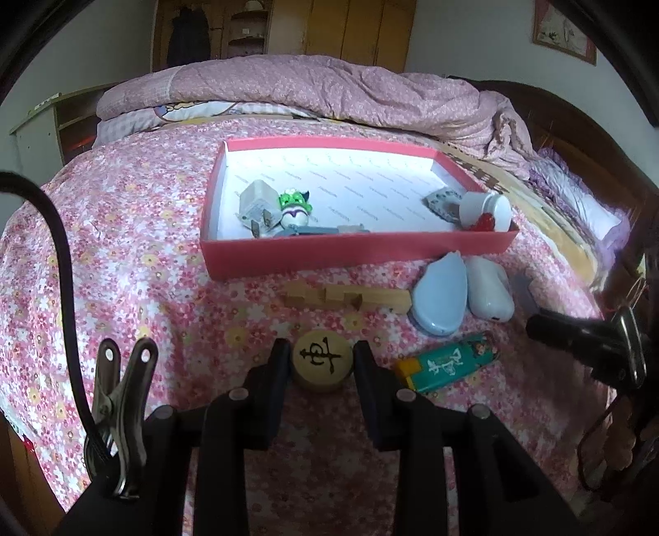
Q1. So how far away from us is the blue case at (440, 297) in this picture? Tell me briefly.
A1. About 164 mm.

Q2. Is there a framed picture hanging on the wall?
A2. Yes, at the upper right.

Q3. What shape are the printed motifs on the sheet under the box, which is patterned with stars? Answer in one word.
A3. Flowers

Q4. Find the depth of the white charger plug at (258, 202). Answer in a sentence.
A4. The depth is 170 mm.

Q5. Now find how far the red box at (358, 247) is from the white charger plug at (258, 202). Tell me briefly.
A5. Estimated: 77 mm.

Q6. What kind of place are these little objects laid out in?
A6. They are laid out on a bed in a bedroom.

